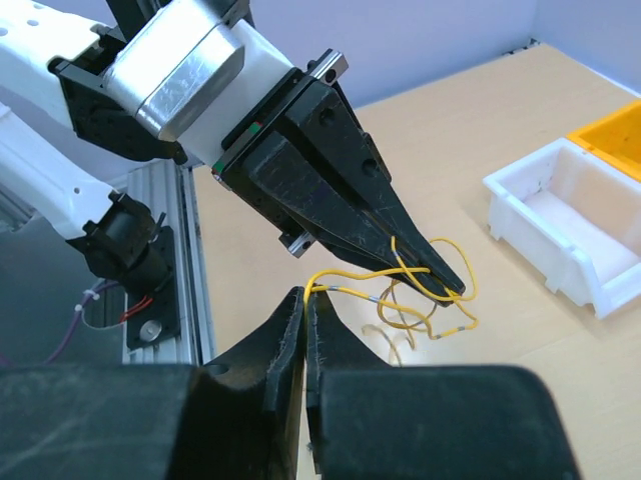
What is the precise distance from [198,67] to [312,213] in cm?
8.0

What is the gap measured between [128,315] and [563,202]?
0.586 metres

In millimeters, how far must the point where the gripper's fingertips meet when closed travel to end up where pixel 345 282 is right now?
349

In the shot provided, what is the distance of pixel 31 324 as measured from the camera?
0.556 meters

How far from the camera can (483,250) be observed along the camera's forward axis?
1.593 feet

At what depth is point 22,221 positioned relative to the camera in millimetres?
675

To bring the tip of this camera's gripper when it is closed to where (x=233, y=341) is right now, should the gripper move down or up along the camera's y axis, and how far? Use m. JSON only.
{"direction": "down", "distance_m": 0.099}

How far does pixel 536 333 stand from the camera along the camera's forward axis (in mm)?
411

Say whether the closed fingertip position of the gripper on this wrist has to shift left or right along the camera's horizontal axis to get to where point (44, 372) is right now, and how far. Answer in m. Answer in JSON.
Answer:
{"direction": "left", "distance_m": 0.019}

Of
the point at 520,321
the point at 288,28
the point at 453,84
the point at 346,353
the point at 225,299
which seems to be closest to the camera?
the point at 346,353

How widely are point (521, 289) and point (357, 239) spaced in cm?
33.3

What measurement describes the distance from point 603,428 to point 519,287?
153mm

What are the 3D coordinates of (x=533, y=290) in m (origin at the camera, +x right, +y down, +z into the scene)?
(0.236, 0.054, 0.440)

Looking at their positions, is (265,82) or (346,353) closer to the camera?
(346,353)

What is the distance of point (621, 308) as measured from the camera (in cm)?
40.9

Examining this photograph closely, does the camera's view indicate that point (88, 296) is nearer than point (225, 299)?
No

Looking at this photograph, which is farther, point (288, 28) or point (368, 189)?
point (288, 28)

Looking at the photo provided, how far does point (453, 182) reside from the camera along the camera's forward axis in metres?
0.565

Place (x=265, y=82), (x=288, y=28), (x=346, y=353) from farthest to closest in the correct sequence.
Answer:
(x=288, y=28) → (x=265, y=82) → (x=346, y=353)

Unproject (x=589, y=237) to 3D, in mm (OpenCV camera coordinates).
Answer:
(317, -6, 465)

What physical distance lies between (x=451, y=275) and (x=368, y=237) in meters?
0.047

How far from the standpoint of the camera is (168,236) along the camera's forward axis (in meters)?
0.607

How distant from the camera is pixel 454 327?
0.432m

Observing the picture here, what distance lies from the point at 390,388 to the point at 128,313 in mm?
563

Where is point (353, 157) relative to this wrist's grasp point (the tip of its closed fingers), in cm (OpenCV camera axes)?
(1.9, -5.8, 3.2)

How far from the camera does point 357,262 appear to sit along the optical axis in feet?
0.752

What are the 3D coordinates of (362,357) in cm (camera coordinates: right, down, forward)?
(0.8, 2.3, 8.0)
